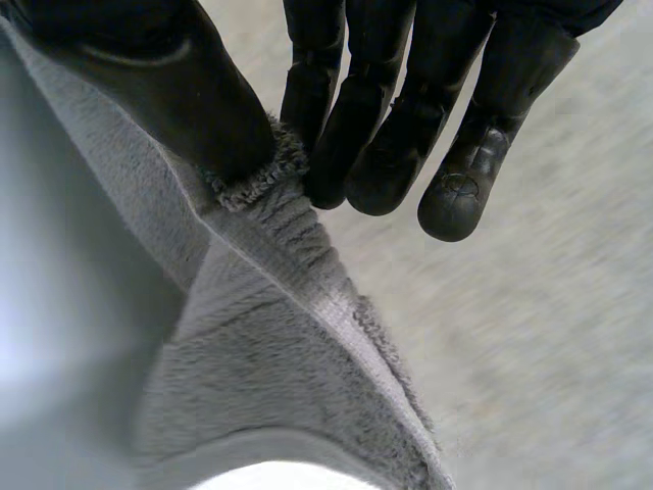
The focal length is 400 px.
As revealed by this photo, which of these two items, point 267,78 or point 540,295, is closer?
point 540,295

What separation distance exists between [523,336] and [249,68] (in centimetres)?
61.7

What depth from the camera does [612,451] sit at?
0.514 m

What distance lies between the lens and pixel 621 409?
511 millimetres

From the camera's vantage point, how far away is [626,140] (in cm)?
51.1

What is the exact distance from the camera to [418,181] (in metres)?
0.601

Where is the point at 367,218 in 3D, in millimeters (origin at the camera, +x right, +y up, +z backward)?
(70, 36, -632)

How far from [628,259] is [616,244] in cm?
2.3

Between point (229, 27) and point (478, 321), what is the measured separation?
656 millimetres

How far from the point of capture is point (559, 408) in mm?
535

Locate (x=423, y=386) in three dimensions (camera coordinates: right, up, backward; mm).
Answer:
(151, -216, -599)

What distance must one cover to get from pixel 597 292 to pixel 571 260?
0.050 m

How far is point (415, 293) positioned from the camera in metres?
0.604

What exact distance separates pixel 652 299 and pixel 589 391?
142 mm

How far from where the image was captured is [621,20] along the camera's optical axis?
51.3 cm

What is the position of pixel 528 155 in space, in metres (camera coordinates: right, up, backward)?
(0.283, 0.119, -0.552)

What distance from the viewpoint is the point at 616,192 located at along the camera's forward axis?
0.515 meters

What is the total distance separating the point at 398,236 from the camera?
2.016 ft

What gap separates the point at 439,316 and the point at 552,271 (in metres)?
0.165
